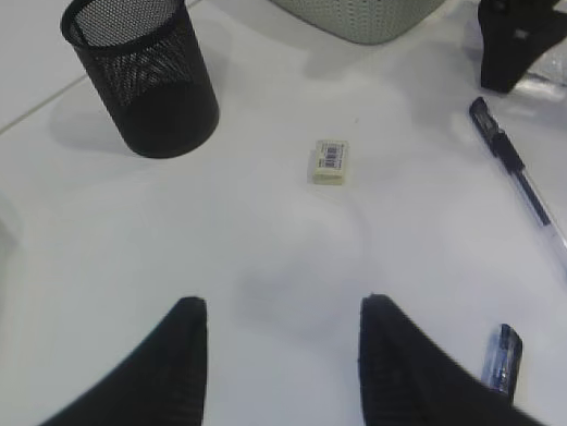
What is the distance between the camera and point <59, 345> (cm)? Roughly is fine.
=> 33
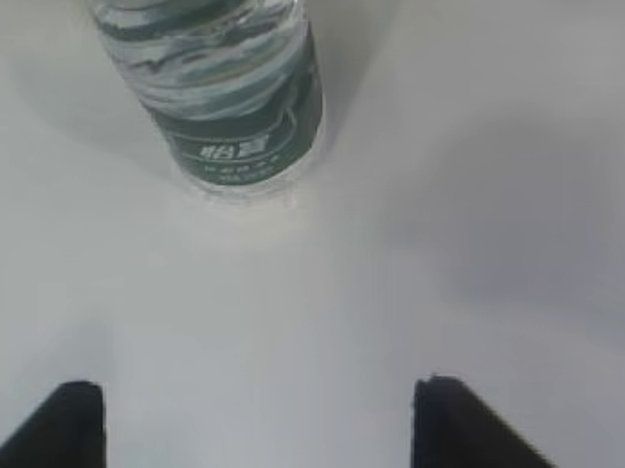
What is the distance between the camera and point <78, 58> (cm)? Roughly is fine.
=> 37
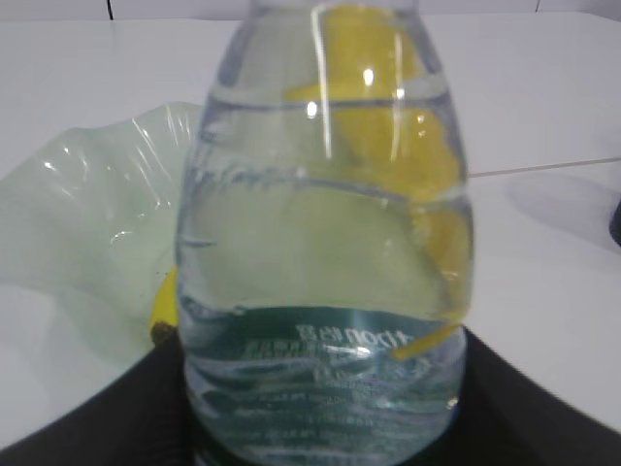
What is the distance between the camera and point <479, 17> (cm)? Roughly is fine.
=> 86
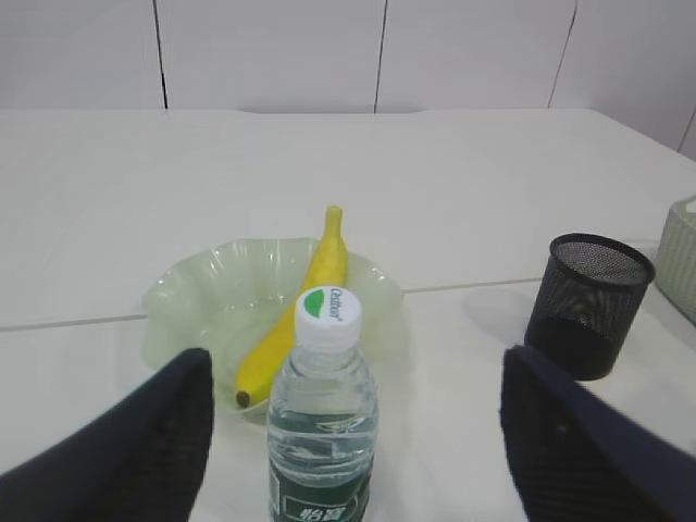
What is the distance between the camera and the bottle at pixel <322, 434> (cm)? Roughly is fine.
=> 27
